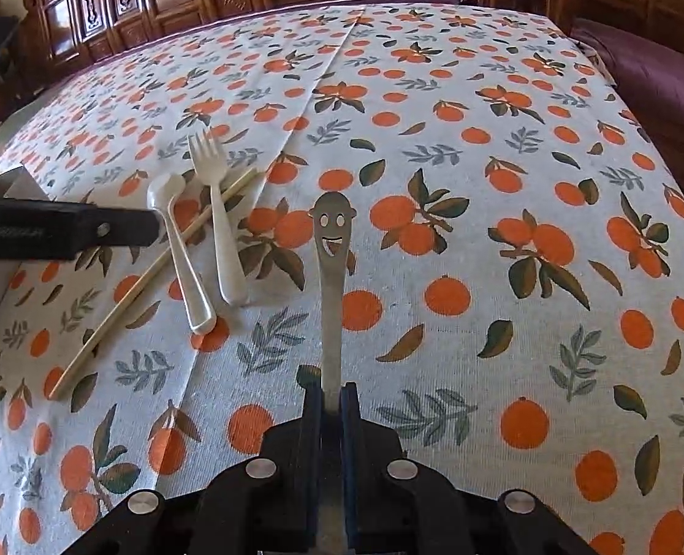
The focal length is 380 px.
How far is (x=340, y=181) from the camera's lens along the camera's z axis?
224 millimetres

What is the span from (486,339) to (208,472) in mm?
130

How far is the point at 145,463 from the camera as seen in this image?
13.7cm

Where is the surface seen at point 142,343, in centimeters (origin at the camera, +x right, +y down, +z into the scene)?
(-10.4, 3.3, 17.6)

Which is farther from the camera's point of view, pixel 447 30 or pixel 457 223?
pixel 447 30

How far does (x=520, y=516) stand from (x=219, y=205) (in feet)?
0.70

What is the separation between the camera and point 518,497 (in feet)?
0.21

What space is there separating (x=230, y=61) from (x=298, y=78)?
146mm

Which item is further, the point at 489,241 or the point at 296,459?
the point at 489,241

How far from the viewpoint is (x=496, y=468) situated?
120 mm

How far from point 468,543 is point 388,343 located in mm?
107

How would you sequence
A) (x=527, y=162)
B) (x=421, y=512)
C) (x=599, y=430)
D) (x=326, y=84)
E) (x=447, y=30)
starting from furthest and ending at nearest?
1. (x=447, y=30)
2. (x=326, y=84)
3. (x=527, y=162)
4. (x=599, y=430)
5. (x=421, y=512)

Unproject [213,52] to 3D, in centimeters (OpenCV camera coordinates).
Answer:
(-17.9, -32.4, 44.8)

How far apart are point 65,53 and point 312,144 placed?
1.91 m

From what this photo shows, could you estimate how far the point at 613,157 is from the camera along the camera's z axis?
214 mm

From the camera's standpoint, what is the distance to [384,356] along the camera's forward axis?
0.15 meters

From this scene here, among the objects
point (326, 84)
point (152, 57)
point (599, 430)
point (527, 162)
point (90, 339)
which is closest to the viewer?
point (599, 430)

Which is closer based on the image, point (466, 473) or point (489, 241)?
point (466, 473)

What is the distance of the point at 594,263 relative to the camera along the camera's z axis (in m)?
0.17

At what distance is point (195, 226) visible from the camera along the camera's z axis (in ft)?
0.71

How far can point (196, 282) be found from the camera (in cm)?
18.7

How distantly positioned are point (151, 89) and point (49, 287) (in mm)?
324

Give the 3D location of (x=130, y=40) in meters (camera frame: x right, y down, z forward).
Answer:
(-0.862, -1.008, 1.161)
